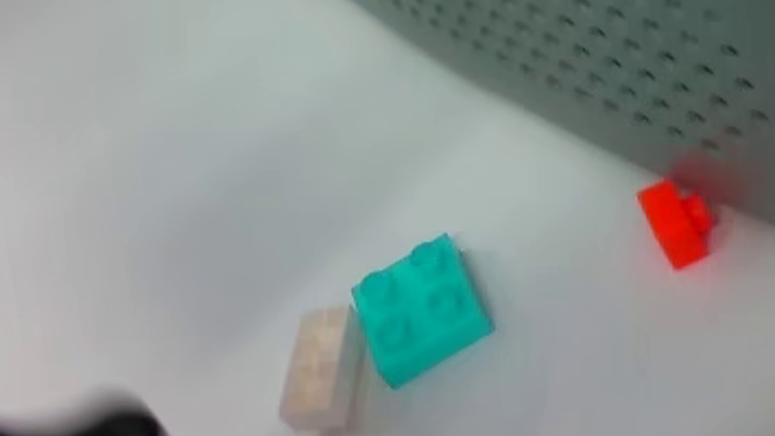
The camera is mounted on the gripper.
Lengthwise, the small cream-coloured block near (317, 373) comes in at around 3.5 cm.
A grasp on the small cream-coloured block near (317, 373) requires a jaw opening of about 2.1 cm.
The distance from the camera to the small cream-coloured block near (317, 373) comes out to 35.5 cm.
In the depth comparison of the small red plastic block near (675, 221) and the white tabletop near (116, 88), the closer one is the small red plastic block.
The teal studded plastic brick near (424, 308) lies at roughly 34.9 cm from the camera.
